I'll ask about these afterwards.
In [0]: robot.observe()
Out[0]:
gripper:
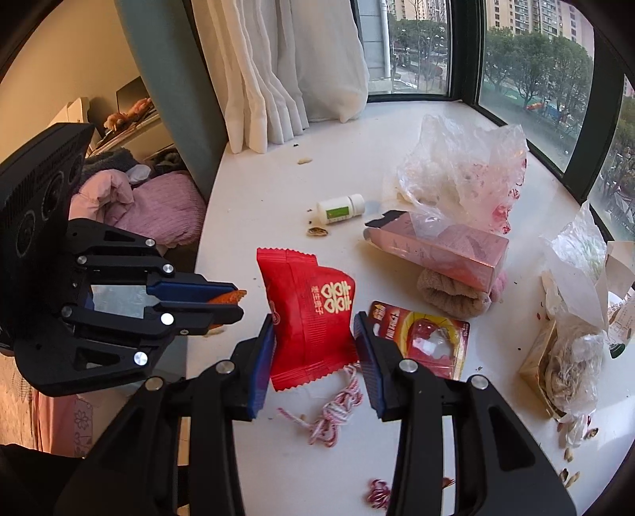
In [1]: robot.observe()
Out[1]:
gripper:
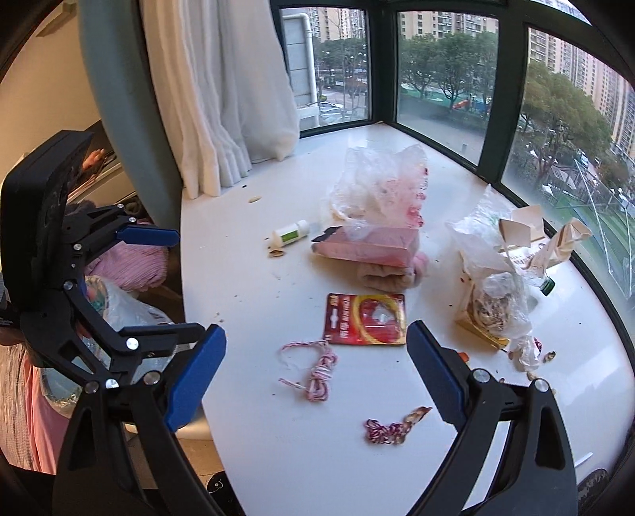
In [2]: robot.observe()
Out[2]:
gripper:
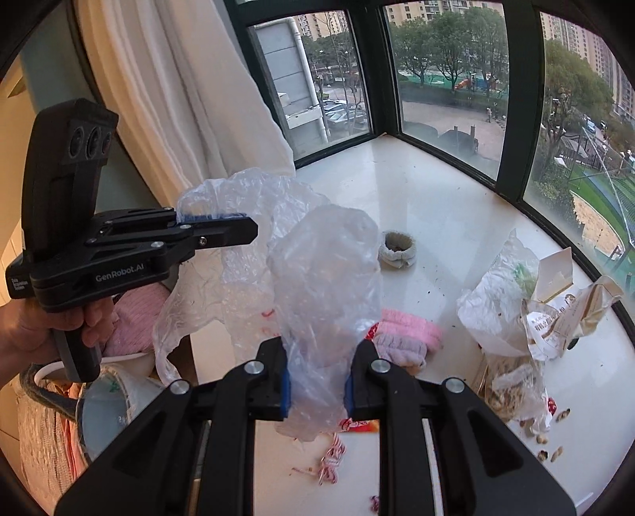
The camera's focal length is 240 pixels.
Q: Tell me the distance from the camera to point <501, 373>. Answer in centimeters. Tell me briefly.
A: Approximately 19.8 cm.
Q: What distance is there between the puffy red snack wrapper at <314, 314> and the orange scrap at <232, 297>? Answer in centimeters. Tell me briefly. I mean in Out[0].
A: Approximately 7.0 cm.
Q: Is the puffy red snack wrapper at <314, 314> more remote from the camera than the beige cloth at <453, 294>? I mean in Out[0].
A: no
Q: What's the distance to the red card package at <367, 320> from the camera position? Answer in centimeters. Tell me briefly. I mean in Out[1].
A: 33.1 cm, roughly.
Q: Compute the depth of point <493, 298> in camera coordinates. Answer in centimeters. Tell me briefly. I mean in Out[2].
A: Depth: 27.1 cm.
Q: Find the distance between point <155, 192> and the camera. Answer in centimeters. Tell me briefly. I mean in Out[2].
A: 51.0 cm, roughly.
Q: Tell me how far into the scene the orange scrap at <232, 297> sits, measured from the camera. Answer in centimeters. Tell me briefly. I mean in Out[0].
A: About 14.8 cm from the camera.
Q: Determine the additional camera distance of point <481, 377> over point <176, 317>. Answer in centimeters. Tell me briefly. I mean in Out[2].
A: About 7.6 cm.
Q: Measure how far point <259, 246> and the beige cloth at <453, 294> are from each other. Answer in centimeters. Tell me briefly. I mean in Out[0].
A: Around 25.5 cm.
